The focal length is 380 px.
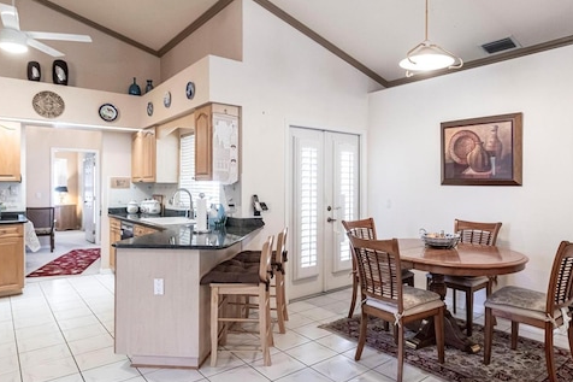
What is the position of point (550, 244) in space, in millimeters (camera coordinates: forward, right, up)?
(3448, 2497, -499)

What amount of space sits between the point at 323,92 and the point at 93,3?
3287 millimetres

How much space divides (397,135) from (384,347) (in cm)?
270

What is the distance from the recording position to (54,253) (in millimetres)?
7652

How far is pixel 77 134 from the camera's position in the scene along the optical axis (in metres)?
9.31

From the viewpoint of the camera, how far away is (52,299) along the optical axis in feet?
15.7

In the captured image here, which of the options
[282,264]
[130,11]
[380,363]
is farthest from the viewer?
[130,11]

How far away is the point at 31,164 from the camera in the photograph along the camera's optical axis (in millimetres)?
9630

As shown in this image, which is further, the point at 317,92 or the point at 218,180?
the point at 317,92

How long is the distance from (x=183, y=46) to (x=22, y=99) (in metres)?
2.16

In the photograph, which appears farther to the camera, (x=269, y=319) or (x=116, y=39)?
(x=116, y=39)

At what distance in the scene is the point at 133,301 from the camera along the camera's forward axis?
291 cm

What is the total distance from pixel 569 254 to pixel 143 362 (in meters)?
3.10

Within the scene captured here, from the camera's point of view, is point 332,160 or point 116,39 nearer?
point 332,160

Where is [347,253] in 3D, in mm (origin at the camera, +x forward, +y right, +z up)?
(5076, 825, -839)

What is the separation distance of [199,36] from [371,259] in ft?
12.4

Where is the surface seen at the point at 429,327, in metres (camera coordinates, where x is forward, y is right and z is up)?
(3.20, 1.23, -1.17)

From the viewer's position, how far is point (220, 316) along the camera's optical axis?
3318 mm

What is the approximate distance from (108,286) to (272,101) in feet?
11.1

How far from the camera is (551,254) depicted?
11.3 ft

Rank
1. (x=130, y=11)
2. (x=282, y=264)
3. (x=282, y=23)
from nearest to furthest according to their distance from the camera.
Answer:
(x=282, y=264) → (x=282, y=23) → (x=130, y=11)

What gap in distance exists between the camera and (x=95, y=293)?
197 inches

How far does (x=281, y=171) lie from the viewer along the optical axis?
14.3 ft
